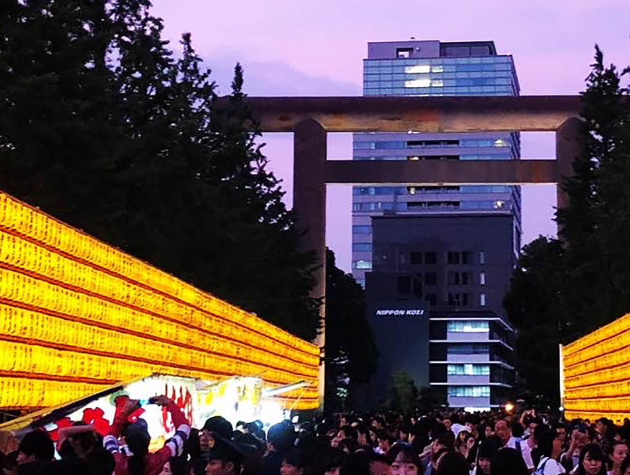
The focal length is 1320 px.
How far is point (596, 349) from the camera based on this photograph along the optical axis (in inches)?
1805

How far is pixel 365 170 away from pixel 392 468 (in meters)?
50.5

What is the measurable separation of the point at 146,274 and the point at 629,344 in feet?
51.2

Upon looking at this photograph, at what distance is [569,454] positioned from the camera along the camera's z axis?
59.5 ft

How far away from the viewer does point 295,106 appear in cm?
5706

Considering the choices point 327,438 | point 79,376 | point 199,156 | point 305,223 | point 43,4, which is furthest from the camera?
point 305,223

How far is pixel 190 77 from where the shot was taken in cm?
5376

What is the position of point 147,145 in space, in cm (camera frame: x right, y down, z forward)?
(-502, -278, 4033)

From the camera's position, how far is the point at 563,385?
187 ft

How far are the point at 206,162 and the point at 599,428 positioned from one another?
25745 mm

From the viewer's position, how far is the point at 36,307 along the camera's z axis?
22809 mm

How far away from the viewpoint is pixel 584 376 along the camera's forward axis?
49070 millimetres

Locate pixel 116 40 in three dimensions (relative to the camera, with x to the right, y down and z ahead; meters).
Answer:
(-5.93, -5.91, 40.28)

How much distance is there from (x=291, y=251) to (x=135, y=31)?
2349cm

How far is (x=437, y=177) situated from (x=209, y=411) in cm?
3264

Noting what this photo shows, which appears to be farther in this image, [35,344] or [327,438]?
[35,344]

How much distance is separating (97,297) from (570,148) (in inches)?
1346

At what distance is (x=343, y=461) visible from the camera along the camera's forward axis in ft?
30.9

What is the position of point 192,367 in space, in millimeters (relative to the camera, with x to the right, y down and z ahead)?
(-3310, 3542, 36295)

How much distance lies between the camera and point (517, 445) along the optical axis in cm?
2046

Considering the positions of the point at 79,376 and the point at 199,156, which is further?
the point at 199,156

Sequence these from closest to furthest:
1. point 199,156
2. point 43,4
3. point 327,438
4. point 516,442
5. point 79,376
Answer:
point 327,438 < point 516,442 < point 79,376 < point 43,4 < point 199,156
